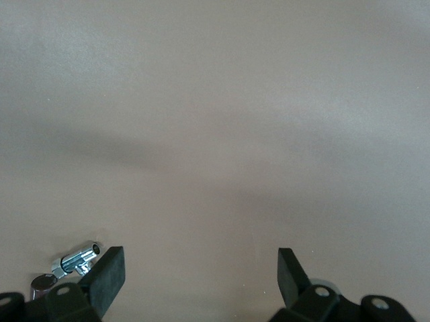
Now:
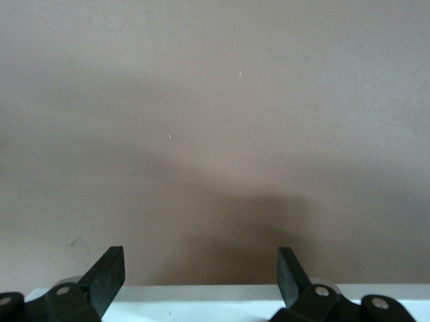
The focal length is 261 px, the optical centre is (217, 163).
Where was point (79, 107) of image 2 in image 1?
[198, 283]
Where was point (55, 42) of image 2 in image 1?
[183, 247]
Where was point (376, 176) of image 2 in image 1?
[396, 296]
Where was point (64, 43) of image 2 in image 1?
[189, 247]
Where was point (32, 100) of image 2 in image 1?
[162, 283]
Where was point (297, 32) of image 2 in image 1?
[348, 225]
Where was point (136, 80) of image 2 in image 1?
[241, 263]
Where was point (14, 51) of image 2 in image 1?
[151, 255]
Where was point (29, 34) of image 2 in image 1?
[164, 244]
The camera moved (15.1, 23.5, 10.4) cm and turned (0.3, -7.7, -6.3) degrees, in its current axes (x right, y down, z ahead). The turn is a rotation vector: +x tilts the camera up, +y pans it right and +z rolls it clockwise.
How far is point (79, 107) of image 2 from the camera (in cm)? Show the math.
Match in image 1: (198, 283)
Lens distortion: small
Without the rotation = (198, 283) rotated by (-0.3, 7.7, 6.3) degrees = (220, 283)
Shift in y = 283 - 107 = 176 px
Pixels from centre = 283 - 163 = 120 px
Depth = (focal length × move down - pixels from centre × move ahead) / shift = (261 × 23.5 - 120 × 10.4) / 176 = (6133.5 - 1248) / 176 = 4885.5 / 176 = 27.8 cm
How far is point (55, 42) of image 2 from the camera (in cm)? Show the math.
Match in image 1: (183, 247)
Lens distortion: small
Without the rotation = (183, 247) rotated by (-0.3, 7.7, 6.3) degrees = (209, 245)
Shift in y = 245 - 42 = 203 px
Pixels from centre = 245 - 163 = 82 px
Depth = (focal length × move down - pixels from centre × move ahead) / shift = (261 × 23.5 - 82 × 10.4) / 203 = (6133.5 - 852.8) / 203 = 5280.7 / 203 = 26.0 cm
